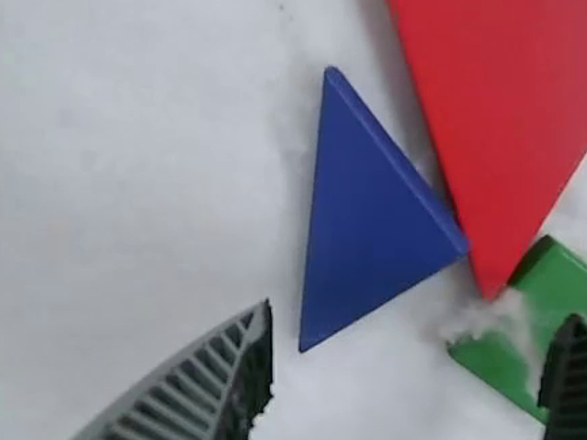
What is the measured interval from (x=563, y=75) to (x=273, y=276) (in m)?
0.076

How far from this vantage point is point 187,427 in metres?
0.091

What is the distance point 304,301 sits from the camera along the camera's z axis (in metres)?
0.142

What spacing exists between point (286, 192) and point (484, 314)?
0.053m

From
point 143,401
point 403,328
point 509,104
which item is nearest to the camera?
point 143,401

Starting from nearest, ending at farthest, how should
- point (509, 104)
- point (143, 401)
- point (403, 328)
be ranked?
point (143, 401) → point (509, 104) → point (403, 328)

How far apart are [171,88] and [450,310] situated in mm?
82

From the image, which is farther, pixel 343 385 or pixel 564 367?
pixel 343 385

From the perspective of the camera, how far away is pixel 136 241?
14.7cm

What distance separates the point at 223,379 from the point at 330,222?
4.5 centimetres

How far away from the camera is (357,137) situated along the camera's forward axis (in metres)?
0.125

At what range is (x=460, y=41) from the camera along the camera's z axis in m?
0.120

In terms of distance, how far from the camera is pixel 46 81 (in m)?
0.140

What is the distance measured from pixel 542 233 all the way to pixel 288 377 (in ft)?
0.228

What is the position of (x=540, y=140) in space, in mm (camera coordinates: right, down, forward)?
(50, -16, 122)

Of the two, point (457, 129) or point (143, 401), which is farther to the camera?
point (457, 129)

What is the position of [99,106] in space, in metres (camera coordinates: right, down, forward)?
(-0.044, -0.026, 0.140)

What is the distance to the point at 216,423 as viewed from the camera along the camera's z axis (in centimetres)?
9.3

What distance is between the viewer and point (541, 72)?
0.119 metres

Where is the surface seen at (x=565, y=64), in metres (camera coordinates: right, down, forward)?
(0.053, -0.030, 0.118)

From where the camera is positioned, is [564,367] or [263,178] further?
[263,178]

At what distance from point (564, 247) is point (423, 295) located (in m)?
0.033

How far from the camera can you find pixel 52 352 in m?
0.157
